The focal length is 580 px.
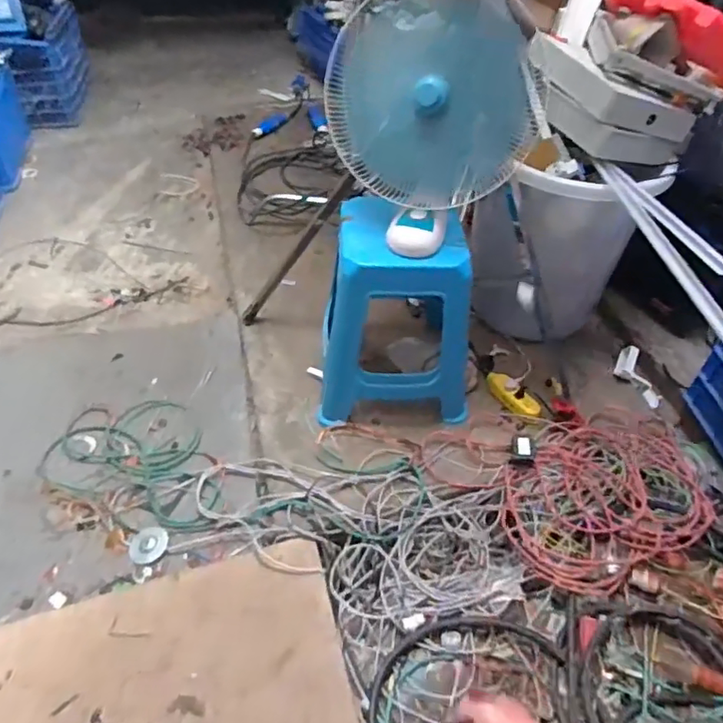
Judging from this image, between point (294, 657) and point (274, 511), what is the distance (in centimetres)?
29.3

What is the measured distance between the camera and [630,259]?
5.983 ft

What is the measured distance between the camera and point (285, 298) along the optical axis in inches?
73.58

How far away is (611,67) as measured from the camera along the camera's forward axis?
1.22 m

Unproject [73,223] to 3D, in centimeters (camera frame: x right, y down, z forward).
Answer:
(-103.2, -50.5, 211.2)

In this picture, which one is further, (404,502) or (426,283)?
(404,502)

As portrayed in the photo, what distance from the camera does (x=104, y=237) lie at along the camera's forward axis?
2.09 metres

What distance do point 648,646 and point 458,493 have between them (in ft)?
1.55

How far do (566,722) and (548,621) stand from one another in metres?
0.17

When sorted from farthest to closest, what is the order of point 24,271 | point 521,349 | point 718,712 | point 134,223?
point 134,223, point 24,271, point 521,349, point 718,712

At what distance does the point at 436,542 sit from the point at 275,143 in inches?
75.56

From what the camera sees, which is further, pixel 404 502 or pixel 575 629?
pixel 404 502

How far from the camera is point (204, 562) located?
1.25m

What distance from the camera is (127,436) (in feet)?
4.87

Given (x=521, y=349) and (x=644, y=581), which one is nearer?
(x=644, y=581)

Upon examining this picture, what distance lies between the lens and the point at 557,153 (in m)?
1.27

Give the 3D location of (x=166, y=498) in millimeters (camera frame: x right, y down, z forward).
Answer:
(-432, 299, 1355)

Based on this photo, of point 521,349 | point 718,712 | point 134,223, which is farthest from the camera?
point 134,223

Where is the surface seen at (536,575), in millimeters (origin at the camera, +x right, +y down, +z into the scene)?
(373, 447, 1243)

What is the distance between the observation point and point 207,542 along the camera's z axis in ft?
4.23

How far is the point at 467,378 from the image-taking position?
1587 millimetres

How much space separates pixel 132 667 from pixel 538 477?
0.90m

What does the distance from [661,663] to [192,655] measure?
89.9 cm
